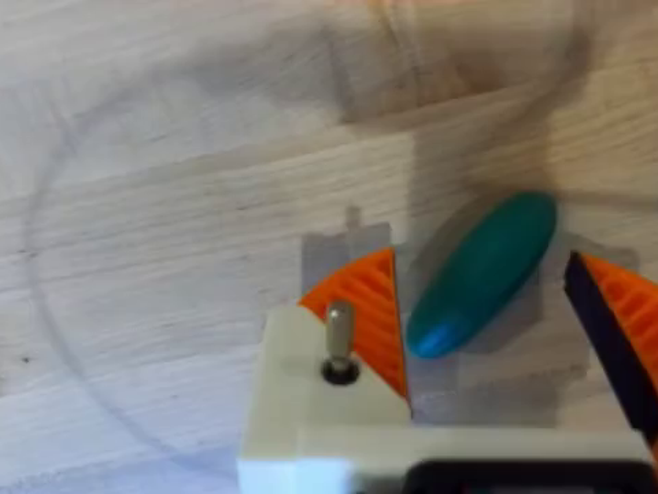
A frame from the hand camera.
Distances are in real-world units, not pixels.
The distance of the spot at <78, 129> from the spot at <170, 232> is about 5.9cm.
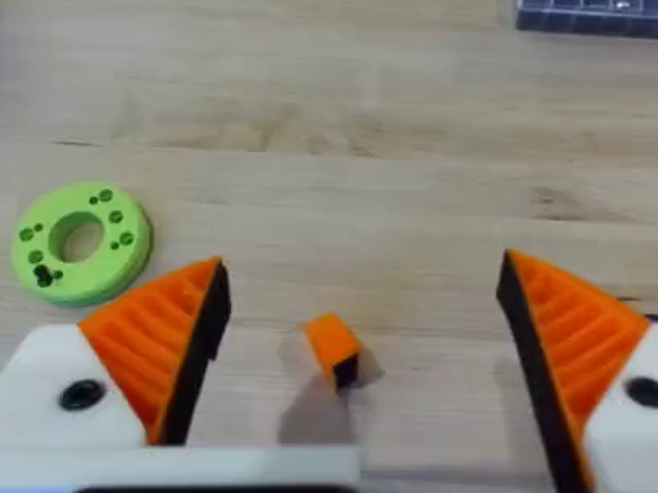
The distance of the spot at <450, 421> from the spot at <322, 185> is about 19.0cm.
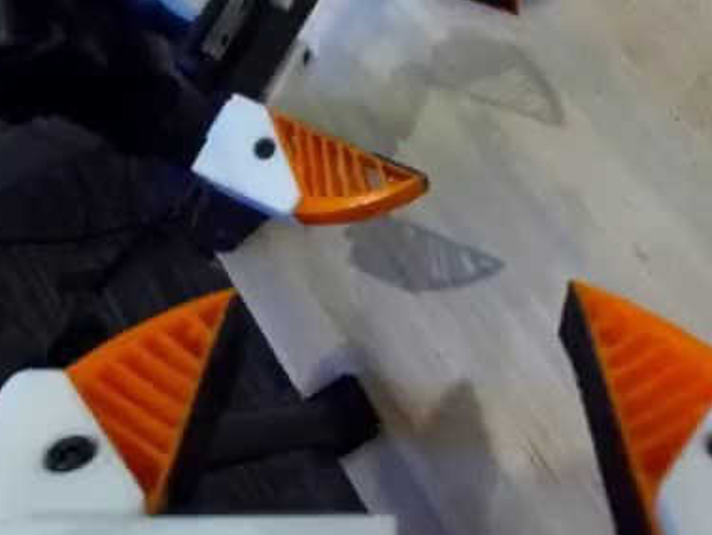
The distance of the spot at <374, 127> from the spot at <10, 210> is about 157.2cm.
